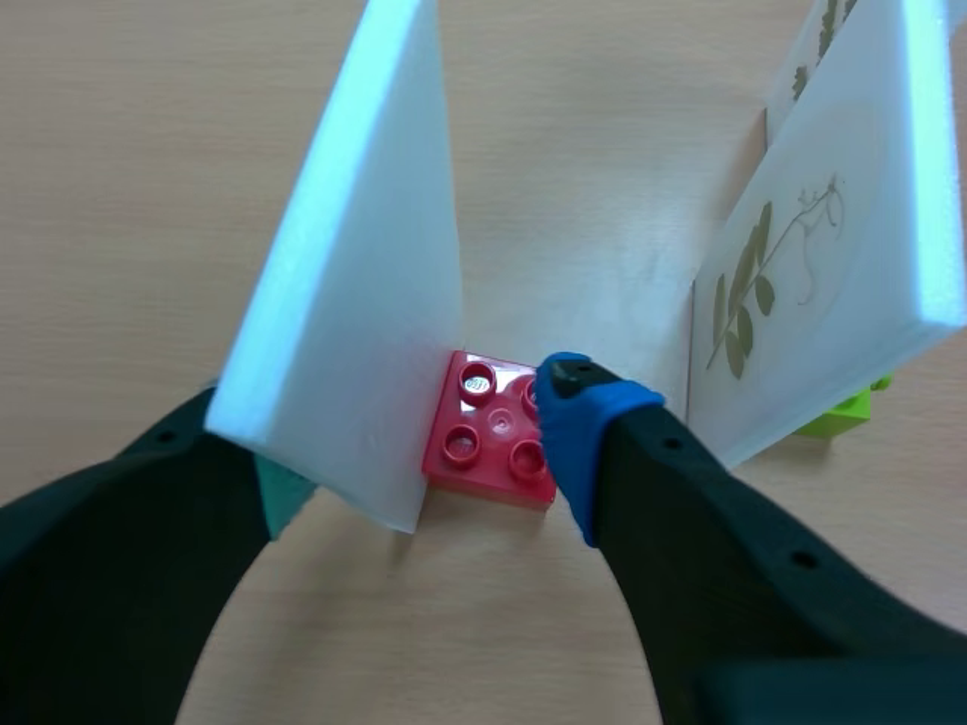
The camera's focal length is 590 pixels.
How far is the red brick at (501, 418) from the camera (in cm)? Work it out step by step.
Actual size ≈ 3.6 cm
Edges: (484, 497), (513, 363)
Apparent size = √((513 − 484)² + (497 − 363)²) = 137 px
Depth = focal length × actual size ÷ apparent size = 590 × 3.6 ÷ 137 = 15.5 cm
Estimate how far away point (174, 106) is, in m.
0.218
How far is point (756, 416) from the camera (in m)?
0.109
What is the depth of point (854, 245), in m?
0.082
